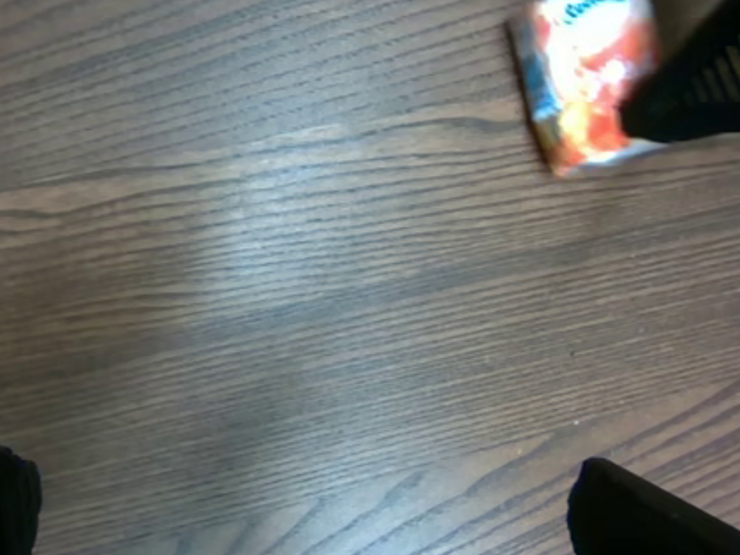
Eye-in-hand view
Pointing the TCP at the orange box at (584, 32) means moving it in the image up.
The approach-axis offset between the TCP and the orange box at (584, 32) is 7.8 in.
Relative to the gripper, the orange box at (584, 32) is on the right.
